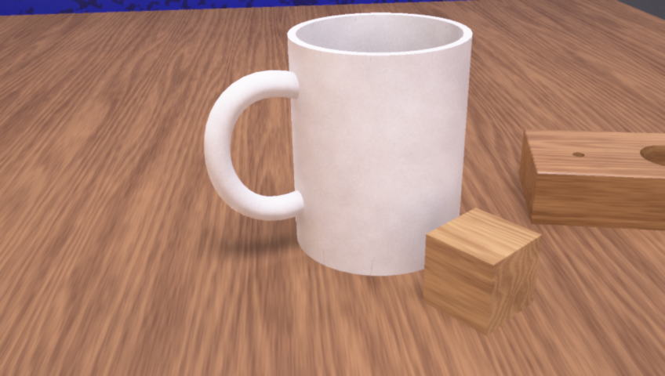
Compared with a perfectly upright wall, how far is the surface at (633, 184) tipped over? 0 deg
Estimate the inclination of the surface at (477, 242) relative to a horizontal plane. 0 deg
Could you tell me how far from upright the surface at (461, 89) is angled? 0 deg
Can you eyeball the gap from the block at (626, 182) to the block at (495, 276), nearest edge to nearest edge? 52 mm
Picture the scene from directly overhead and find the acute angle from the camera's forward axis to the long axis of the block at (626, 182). 81 deg
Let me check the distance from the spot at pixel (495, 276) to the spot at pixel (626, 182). 102 mm
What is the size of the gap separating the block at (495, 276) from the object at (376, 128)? 13 mm
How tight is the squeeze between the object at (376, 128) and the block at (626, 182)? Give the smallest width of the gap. 34 mm
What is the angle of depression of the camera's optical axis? 26 deg
